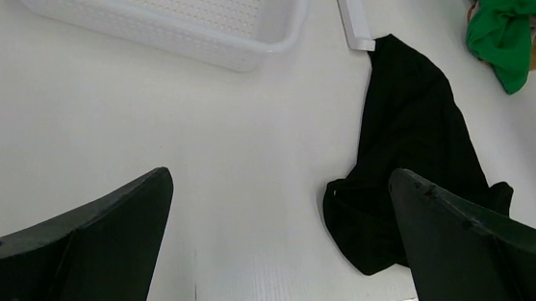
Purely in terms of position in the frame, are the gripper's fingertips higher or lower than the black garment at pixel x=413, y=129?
lower
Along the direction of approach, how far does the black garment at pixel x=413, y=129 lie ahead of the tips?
238 millimetres
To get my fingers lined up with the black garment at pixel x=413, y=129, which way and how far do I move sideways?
right 162 millimetres
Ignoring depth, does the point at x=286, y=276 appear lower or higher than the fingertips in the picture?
lower
